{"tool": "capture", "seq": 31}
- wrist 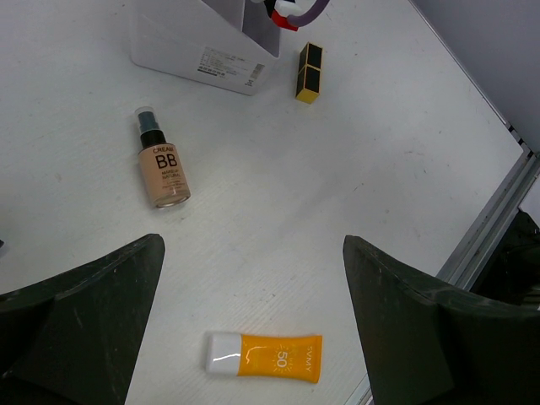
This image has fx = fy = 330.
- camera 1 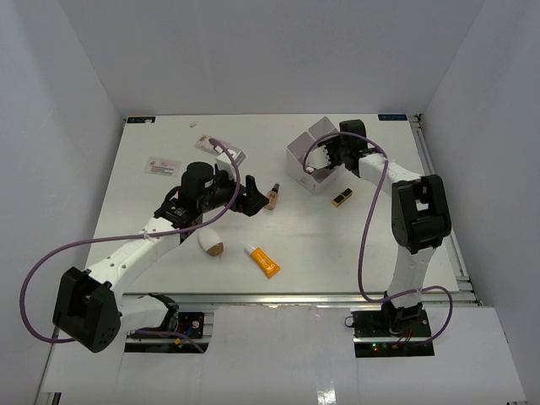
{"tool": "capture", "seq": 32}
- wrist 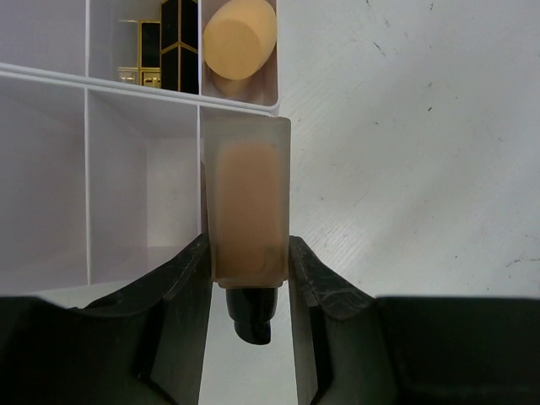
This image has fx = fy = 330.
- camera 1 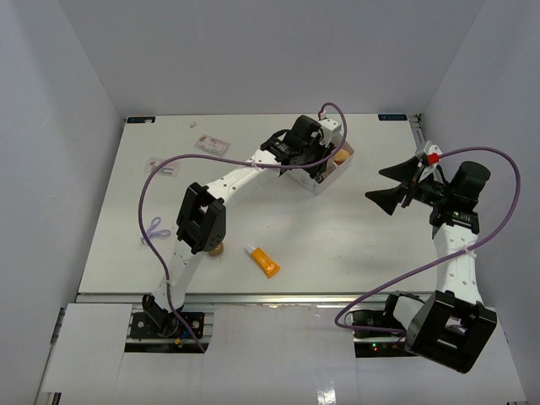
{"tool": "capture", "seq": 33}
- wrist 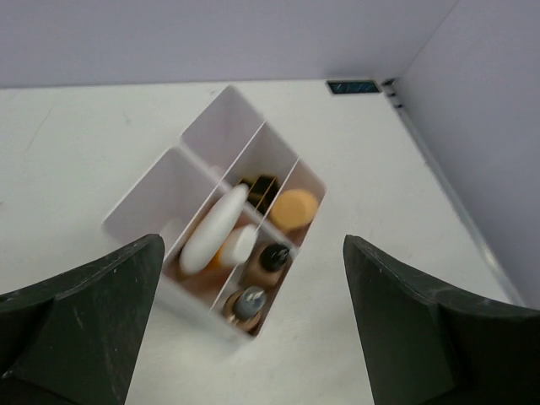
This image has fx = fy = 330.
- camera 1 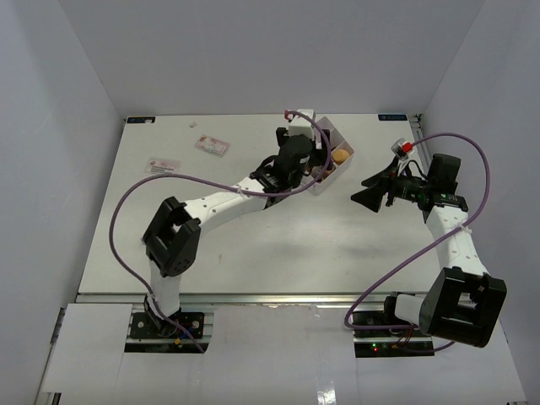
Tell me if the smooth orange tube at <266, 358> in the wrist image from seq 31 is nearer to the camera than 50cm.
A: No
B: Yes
B: Yes

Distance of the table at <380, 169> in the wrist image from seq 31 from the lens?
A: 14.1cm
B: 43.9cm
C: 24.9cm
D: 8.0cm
B: 43.9cm

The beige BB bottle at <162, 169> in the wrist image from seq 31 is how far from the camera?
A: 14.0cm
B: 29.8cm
B: 29.8cm

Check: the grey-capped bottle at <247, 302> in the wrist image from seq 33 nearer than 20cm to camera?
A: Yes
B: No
B: No

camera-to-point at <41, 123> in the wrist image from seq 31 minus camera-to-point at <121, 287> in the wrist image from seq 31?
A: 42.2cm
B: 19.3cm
B: 19.3cm

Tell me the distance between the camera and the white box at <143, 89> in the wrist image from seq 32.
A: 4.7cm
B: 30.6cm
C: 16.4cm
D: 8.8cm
C: 16.4cm

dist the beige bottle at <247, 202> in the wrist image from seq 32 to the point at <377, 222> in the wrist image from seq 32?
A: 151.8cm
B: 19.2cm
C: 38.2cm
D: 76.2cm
B: 19.2cm

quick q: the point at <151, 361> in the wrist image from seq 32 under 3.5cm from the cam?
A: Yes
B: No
B: No

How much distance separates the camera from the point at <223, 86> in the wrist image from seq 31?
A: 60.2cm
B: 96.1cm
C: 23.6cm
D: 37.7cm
D: 37.7cm

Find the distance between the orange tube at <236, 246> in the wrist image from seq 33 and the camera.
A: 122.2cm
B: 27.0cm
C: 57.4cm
B: 27.0cm

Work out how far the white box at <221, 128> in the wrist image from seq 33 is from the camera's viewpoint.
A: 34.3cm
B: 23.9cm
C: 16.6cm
A: 34.3cm

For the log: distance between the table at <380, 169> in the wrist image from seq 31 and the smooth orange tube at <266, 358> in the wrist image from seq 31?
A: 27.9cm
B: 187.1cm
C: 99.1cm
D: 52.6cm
A: 27.9cm

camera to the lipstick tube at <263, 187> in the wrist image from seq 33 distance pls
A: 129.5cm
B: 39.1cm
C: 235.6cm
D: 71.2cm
B: 39.1cm

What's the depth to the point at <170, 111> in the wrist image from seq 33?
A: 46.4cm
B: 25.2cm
A: 46.4cm

